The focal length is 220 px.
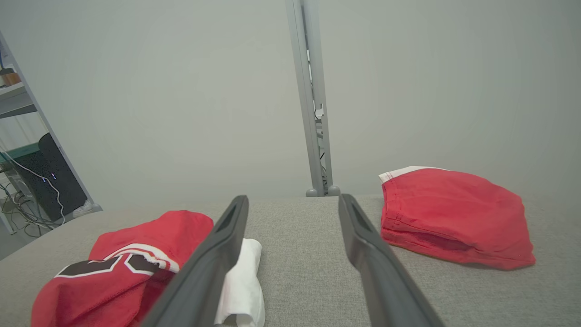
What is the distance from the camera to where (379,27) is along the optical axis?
1.758ft

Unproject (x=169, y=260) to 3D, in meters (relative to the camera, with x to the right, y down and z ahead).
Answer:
(-0.107, 0.087, 0.197)

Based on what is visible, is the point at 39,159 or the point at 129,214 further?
the point at 39,159

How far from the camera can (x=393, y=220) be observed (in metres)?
0.266

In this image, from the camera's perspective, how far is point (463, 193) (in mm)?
287

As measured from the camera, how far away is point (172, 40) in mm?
630

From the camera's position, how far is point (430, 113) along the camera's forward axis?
58.4 centimetres

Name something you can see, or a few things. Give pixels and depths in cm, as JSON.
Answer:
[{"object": "garment", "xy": [127, 263], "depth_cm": 18.8}]

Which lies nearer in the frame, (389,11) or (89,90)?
(389,11)

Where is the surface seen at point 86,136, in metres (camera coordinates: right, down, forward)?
(-0.755, -0.096, 0.811)

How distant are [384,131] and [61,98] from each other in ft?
3.612

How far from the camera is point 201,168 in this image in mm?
780

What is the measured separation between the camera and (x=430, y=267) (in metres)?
0.238

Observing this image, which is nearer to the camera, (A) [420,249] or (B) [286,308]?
(B) [286,308]

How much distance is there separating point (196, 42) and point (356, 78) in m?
0.451

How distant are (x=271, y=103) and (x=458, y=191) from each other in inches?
19.68

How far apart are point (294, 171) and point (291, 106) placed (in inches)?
8.04

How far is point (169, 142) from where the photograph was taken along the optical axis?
2.495ft
